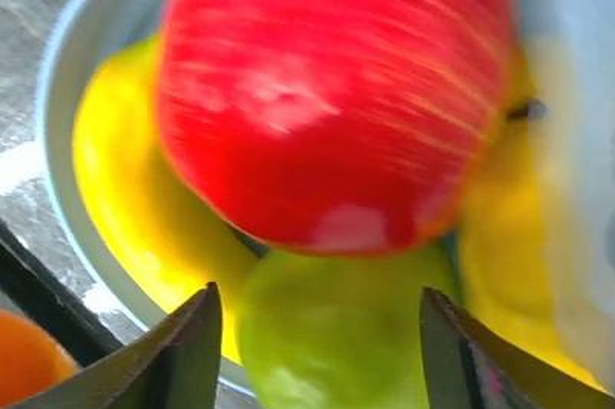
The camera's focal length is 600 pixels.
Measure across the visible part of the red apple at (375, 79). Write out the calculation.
Physical size ≈ 6.6 cm
Opposite edges: (160, 52), (507, 96)
Size in the image = √((507 - 160)² + (96 - 52)²) = 350 px
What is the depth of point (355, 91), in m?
0.101
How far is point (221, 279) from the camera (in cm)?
18.9
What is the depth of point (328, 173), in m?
0.106
